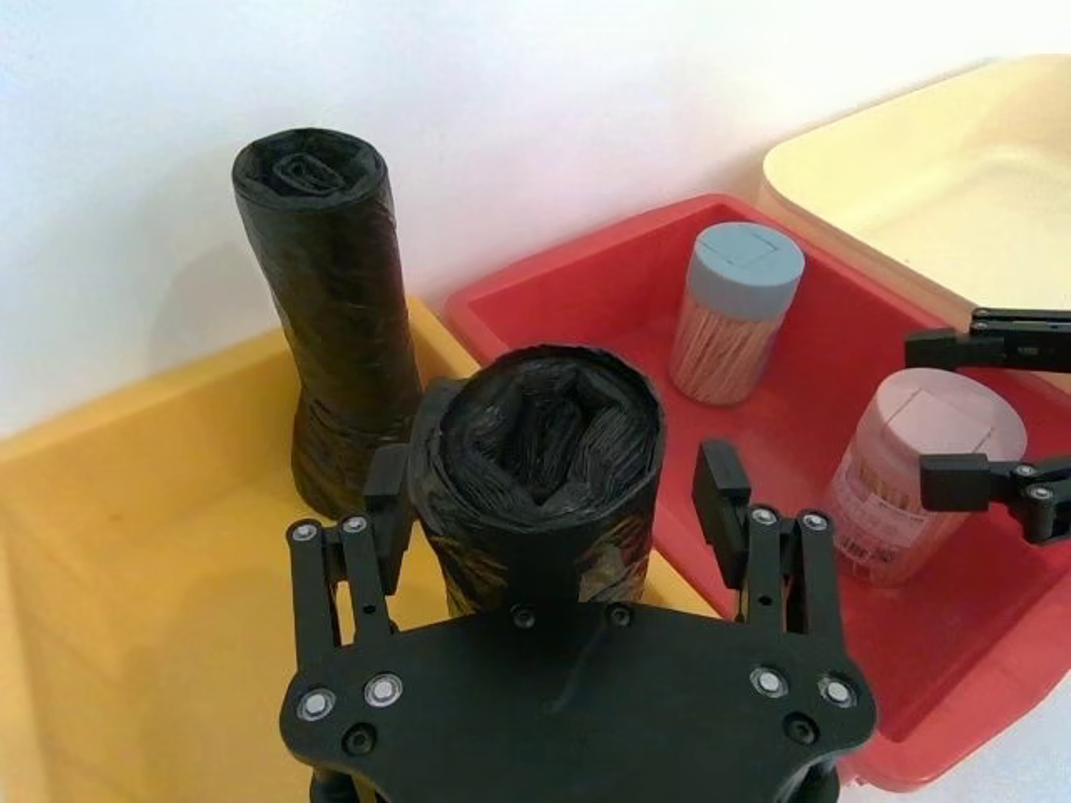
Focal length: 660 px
camera depth of the pink-lidded jar at (927, 410) (millimeters):
235
camera depth of the matte black garbage-bag roll at (310, 184) (millimeters):
187
camera depth of the blue-grey-lidded jar at (745, 268) (millimeters):
296
true length of the blue-grey-lidded jar at (745, 268) (millimeters):
92
the blue-grey-lidded jar at (745, 268)_width (millimeters):
46
